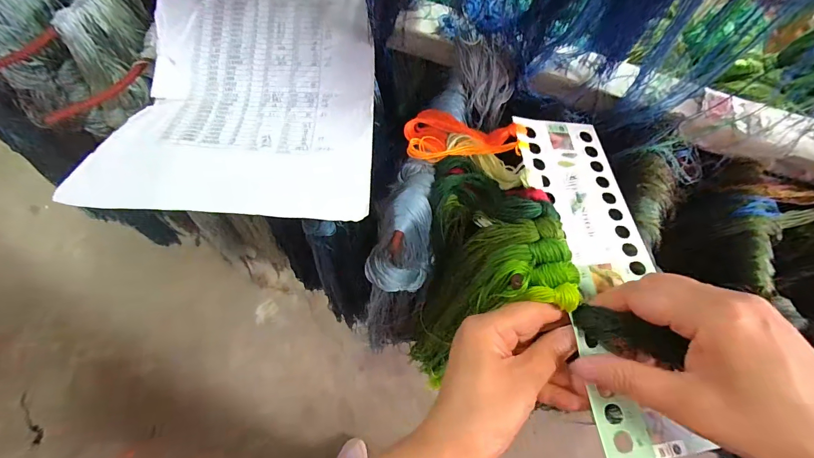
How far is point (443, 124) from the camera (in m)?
0.325
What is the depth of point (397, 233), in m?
0.324
